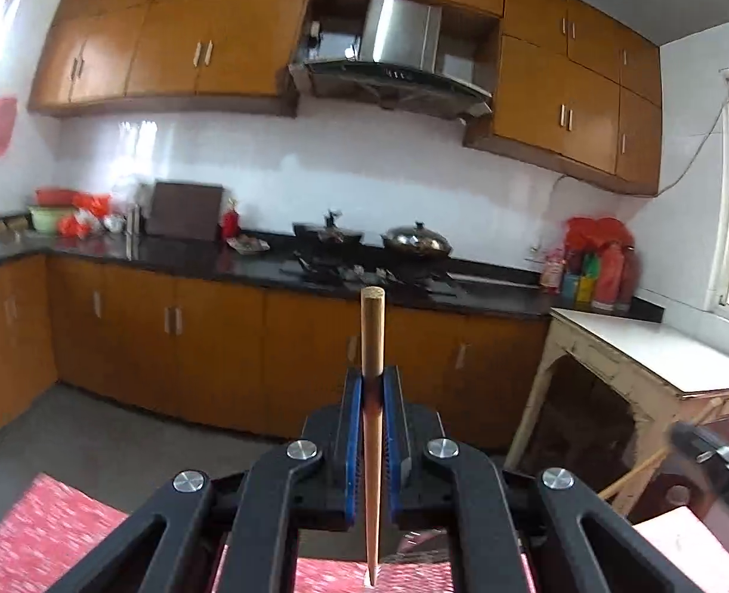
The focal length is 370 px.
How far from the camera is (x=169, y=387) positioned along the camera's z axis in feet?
4.692

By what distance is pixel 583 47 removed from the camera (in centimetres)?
132.1

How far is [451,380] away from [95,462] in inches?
60.15

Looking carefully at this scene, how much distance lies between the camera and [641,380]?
32.20 inches

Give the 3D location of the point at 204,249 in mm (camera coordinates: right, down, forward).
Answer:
(-748, -212, 1595)

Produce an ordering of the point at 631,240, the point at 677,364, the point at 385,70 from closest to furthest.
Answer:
the point at 677,364
the point at 385,70
the point at 631,240

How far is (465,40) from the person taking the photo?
1.613m

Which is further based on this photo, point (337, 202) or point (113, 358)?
point (337, 202)

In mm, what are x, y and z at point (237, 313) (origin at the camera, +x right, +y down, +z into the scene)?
(-490, 66, 1359)

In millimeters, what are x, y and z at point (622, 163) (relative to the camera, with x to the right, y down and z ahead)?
(1354, -690, 1492)

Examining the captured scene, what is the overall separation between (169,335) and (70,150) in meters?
1.543

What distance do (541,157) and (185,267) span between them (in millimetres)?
1722

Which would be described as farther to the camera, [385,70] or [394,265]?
[394,265]

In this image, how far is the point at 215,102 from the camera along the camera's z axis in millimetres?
1462

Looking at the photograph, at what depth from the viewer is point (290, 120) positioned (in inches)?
68.02

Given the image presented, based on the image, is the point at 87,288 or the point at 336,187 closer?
the point at 87,288

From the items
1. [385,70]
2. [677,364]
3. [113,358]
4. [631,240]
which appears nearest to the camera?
[677,364]

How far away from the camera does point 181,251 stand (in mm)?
1523

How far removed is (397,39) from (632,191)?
5.222 ft

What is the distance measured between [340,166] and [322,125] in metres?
0.242

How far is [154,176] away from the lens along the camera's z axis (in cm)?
174.4

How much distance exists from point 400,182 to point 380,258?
17.19 inches

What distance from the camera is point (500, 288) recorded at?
180.9 cm
